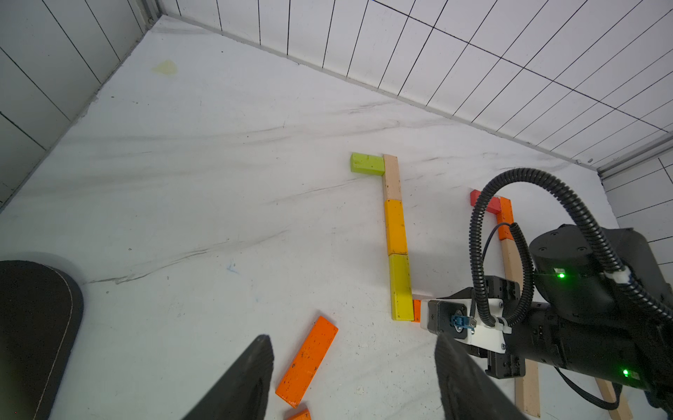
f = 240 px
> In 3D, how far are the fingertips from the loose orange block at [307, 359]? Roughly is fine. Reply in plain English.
The straight-line distance between the gripper tips and the loose orange block at [307, 359] is 9 inches.
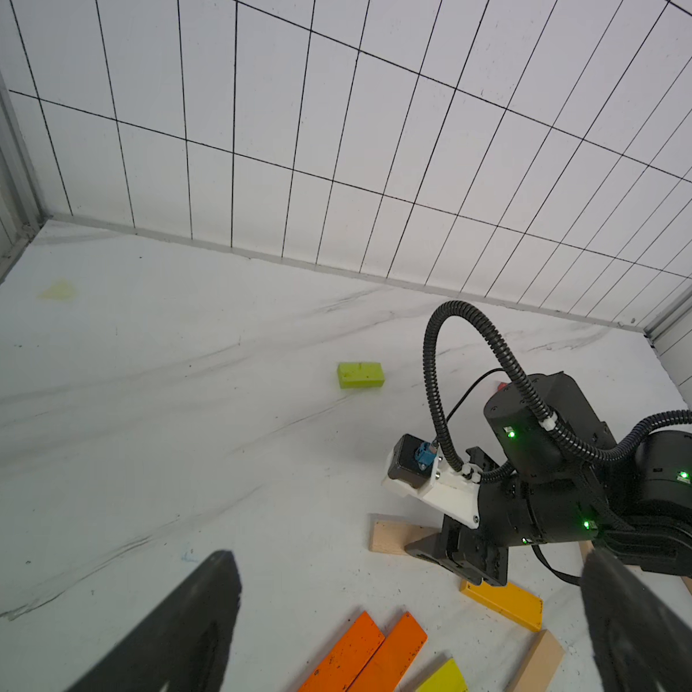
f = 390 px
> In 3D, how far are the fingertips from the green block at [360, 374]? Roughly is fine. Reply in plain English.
The straight-line distance between the gripper tips and the green block at [360, 374] is 17 inches.
